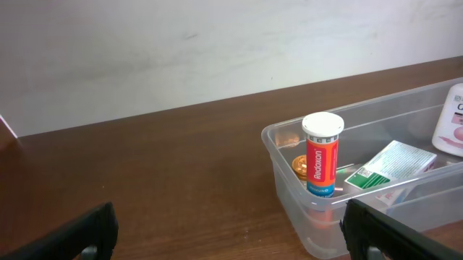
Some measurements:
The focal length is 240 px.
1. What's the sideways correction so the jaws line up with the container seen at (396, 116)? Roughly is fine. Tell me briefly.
It's 221 mm to the right.
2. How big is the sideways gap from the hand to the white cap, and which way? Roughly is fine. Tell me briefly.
80 mm to the right or so.
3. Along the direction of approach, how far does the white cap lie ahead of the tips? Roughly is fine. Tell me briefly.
117 mm.
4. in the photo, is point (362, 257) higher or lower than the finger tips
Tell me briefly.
In the photo, point (362, 257) appears lower than the finger tips.
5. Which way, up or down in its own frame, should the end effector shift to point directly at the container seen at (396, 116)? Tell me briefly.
Go down.
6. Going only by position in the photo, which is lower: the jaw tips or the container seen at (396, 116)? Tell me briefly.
In the photo, the jaw tips appear lower than the container seen at (396, 116).
